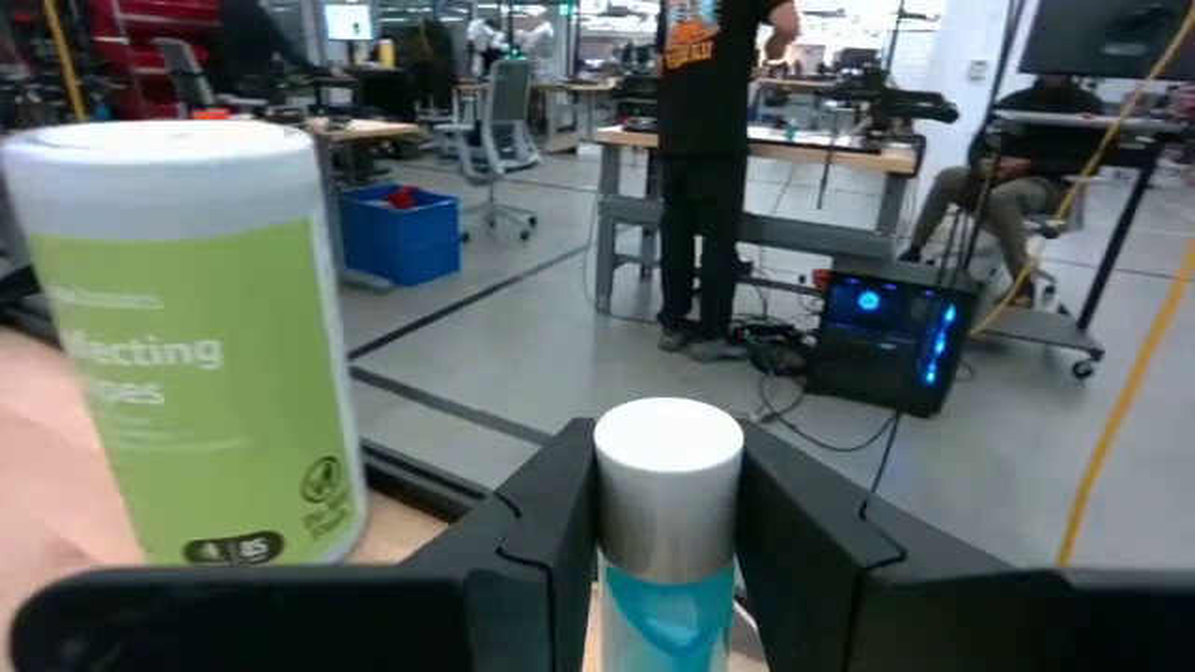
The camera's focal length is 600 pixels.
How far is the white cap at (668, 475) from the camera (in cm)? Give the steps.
Real size ≈ 2.8 cm
Endpoints: (668, 398), (668, 583)
Apparent size = 583 - 398 = 185 px
Distance from the camera = focal length * real size / apparent size = 600 * 2.8 / 185 = 9.1 cm
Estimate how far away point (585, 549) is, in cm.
7.8
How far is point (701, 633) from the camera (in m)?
0.089
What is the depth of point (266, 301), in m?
0.240
